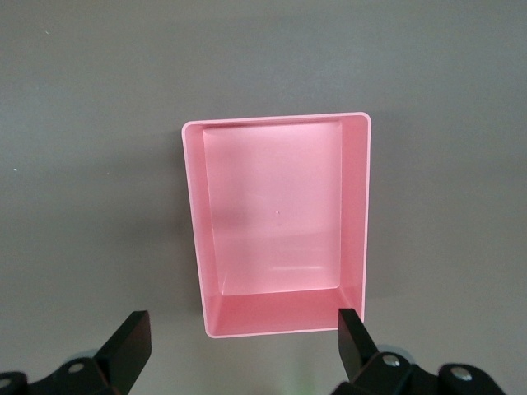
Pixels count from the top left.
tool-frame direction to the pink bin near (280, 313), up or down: down
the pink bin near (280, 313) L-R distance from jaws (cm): 4 right
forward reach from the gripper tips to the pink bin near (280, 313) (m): 0.34
